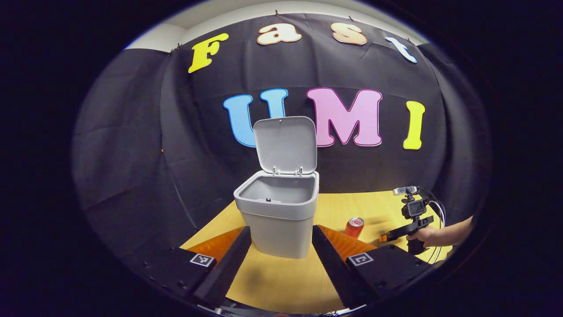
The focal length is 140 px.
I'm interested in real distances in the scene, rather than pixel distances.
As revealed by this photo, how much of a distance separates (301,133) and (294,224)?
285 millimetres

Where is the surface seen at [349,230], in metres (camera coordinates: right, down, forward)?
(0.233, 0.261, 0.387)

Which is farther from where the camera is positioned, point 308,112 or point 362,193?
point 362,193

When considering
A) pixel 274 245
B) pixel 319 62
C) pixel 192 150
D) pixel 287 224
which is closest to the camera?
pixel 287 224

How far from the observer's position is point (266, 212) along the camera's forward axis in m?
0.296

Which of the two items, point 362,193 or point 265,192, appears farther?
point 362,193

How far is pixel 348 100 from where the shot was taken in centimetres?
51.8

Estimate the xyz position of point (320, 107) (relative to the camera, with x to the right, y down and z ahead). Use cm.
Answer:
(17.2, -27.9, 56.2)

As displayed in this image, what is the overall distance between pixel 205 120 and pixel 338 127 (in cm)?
71.7

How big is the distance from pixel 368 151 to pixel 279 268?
687 mm

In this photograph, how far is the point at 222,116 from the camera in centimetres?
67.0

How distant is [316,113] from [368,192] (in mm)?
590

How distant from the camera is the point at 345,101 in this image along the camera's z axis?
1.721 ft

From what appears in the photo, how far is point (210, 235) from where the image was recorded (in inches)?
19.63

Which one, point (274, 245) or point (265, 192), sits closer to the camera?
point (274, 245)

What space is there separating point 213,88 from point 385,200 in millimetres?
1186

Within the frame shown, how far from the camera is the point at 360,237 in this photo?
1.388ft

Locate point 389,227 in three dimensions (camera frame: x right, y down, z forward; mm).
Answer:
(477, 326, 419)

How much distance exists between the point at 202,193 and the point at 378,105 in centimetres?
118.5

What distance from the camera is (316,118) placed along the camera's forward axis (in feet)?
1.933

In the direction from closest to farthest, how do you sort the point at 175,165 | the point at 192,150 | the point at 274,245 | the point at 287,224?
1. the point at 287,224
2. the point at 274,245
3. the point at 175,165
4. the point at 192,150

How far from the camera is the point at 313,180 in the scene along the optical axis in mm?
436

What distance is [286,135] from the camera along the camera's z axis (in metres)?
0.423
